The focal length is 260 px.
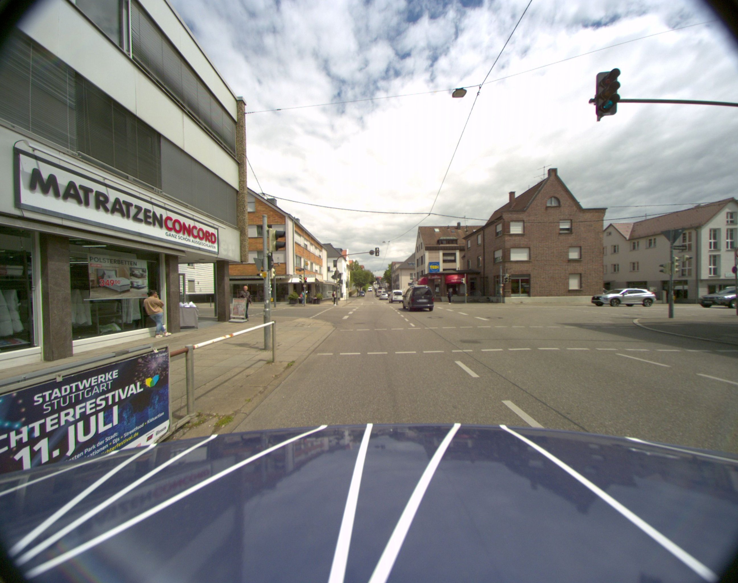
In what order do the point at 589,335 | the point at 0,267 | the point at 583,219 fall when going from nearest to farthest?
the point at 0,267, the point at 589,335, the point at 583,219

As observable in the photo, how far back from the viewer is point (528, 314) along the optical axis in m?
16.5

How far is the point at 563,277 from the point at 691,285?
42.0 feet

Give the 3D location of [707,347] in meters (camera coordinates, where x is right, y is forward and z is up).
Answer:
(9.57, 7.34, -1.49)

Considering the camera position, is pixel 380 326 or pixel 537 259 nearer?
pixel 380 326

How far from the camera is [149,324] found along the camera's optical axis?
8.00 m

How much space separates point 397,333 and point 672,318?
589 inches

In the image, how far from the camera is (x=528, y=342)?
26.1ft

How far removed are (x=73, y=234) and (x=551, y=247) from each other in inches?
1359

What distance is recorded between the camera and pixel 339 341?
905 cm

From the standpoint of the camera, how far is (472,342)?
811 cm

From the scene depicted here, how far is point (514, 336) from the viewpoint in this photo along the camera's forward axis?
9210mm

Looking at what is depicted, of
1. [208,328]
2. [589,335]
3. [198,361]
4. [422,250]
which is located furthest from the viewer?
[422,250]

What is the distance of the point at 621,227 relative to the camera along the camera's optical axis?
35.0m

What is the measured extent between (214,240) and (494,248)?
2955 cm

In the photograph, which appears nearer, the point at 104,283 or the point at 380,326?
the point at 104,283

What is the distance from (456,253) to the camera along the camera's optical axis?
50.6 meters

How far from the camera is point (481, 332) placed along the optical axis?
9.84 metres

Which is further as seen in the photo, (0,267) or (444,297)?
(444,297)

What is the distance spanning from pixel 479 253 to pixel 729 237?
23561 millimetres

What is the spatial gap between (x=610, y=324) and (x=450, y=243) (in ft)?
133

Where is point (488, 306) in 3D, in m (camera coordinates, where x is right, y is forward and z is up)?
(11.51, 25.28, -1.14)

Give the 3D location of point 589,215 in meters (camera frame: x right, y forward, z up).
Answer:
(23.48, 27.83, 8.43)
